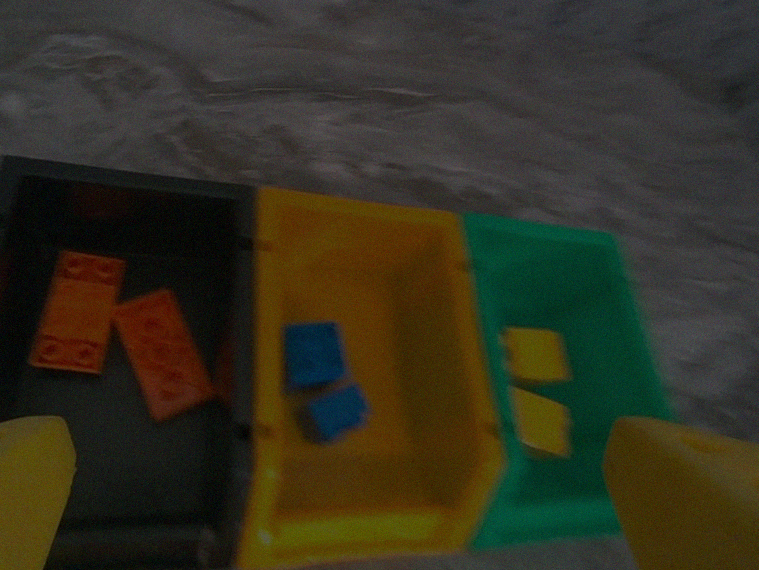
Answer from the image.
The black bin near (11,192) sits 21.3 cm from the gripper's fingertips.
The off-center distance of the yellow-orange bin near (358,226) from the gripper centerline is 1.2 cm right.
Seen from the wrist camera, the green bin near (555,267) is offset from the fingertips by 15.0 cm right.
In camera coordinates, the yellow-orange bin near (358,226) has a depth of 30.6 cm.
